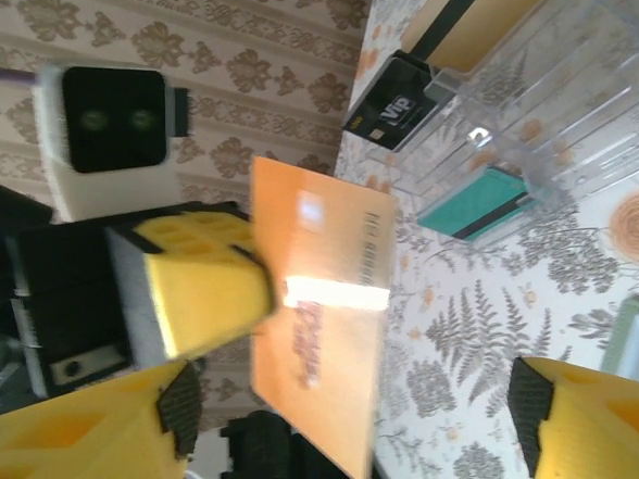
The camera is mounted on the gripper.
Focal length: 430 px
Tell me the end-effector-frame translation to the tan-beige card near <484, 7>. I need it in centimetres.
It's 8 centimetres to the right, 8 centimetres up and 20 centimetres forward.
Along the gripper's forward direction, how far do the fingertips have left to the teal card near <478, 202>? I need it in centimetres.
Around 22 centimetres forward.
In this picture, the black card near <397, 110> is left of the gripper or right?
Right, I think.
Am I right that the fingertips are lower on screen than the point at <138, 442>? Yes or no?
No.
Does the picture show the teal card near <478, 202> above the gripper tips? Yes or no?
Yes.
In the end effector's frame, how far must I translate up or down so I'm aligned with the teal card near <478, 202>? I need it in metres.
The up/down move of the end effector in its own frame that lines it up with the teal card near <478, 202> is 0.05 metres down.
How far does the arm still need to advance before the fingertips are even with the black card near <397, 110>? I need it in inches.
Estimated 10 inches.
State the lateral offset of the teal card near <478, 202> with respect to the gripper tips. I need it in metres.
It's 0.09 metres to the right.
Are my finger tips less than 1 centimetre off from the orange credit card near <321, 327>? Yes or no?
no
